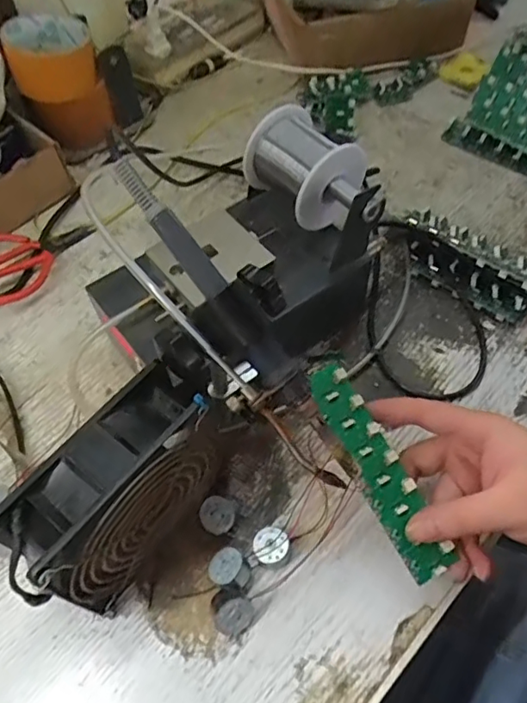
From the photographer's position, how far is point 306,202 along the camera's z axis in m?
0.388

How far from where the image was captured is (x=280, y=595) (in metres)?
0.352

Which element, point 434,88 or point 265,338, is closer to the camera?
point 265,338

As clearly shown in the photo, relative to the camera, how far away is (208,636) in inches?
13.45

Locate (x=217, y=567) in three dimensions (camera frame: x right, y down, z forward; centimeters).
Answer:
(-2.9, 13.5, 35.1)

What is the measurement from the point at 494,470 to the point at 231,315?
0.583 ft

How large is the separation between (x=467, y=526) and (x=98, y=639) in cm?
23.0

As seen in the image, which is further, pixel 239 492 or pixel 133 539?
pixel 239 492

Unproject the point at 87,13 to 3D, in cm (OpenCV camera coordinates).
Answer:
(-18.5, -35.5, 58.9)

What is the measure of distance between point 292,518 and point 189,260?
0.193 m

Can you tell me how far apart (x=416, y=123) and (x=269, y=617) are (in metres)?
0.485

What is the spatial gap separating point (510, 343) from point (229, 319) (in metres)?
0.261

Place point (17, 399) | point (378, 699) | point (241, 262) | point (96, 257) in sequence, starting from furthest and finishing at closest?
point (96, 257)
point (17, 399)
point (241, 262)
point (378, 699)

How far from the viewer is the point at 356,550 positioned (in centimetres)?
36.2

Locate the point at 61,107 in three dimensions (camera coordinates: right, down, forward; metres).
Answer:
(-0.200, -0.241, 0.555)

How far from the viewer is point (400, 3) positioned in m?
0.581

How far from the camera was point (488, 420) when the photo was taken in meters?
0.335

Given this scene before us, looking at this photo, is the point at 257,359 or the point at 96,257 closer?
the point at 257,359

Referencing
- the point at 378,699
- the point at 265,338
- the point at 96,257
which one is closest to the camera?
the point at 265,338

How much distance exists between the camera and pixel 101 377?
1.462 feet

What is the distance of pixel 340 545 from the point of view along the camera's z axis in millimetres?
364

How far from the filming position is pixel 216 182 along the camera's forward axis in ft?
1.807

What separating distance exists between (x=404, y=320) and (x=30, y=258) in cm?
33.1
